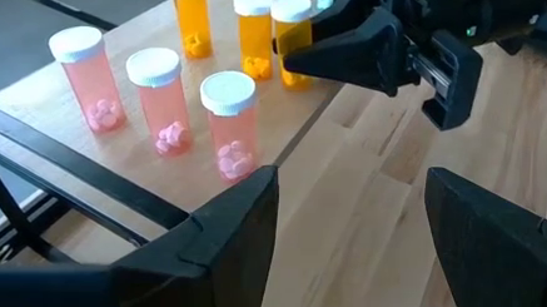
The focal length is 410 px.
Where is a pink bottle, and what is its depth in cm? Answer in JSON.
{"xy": [76, 43], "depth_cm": 21.7}
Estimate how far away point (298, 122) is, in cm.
27.6
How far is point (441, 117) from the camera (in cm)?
27.2
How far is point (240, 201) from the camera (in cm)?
8.2
